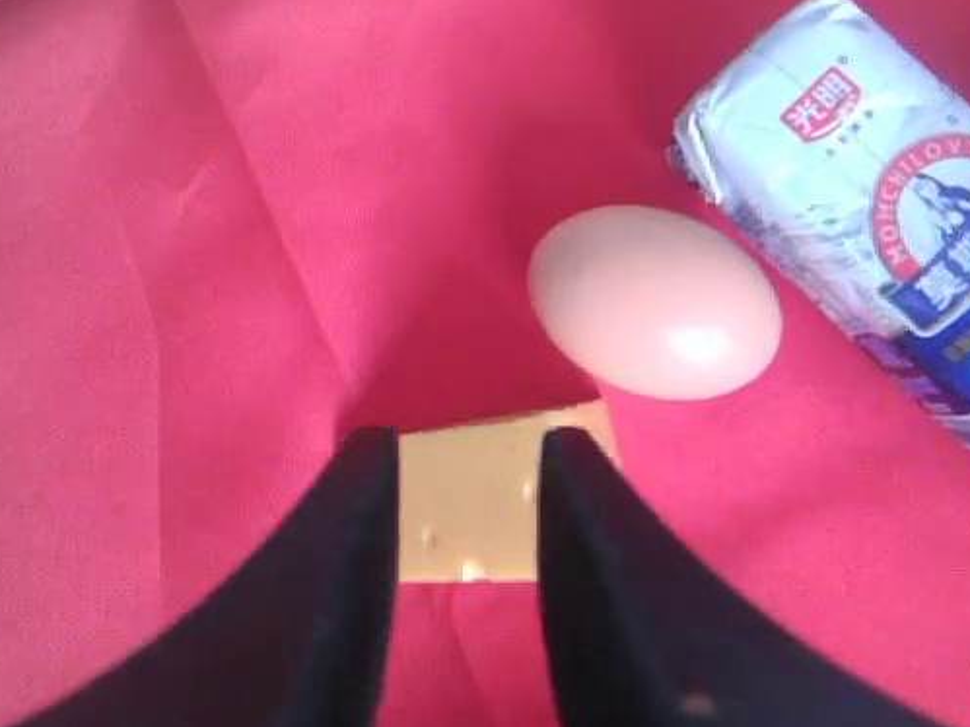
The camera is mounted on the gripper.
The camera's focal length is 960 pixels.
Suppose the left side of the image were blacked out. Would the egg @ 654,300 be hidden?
No
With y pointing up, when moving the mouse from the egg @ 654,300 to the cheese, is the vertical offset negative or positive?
Negative
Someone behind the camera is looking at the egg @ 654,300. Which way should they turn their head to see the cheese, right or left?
Left
